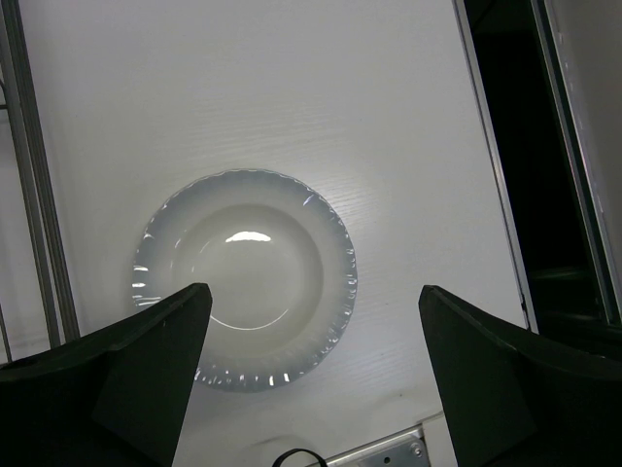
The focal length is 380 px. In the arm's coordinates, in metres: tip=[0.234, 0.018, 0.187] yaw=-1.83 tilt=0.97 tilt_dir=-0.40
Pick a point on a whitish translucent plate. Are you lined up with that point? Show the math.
Whitish translucent plate: at (254, 233)
Where the gripper would land, going straight down: (268, 284)
Error right in the picture ~ -0.014 m
Error up in the picture ~ 0.046 m
Picture right, in the arm's axes = (cos(yaw), sin(yaw)) = (cos(-1.83), sin(-1.83)) = (-0.256, -0.967)
Picture up, in the arm's axes = (-sin(yaw), cos(yaw)) = (0.967, -0.256)
Move = error right * picture right + error up * picture up = -0.014 * (-0.256, -0.967) + 0.046 * (0.967, -0.256) = (0.048, 0.002) m
Goal = tip + move = (0.234, 0.018) + (0.048, 0.002) = (0.282, 0.020) m
Length of the move = sqrt(0.048**2 + 0.002**2) = 0.048 m
Lined up (within 0.02 m)? 0.048 >= 0.02, so no
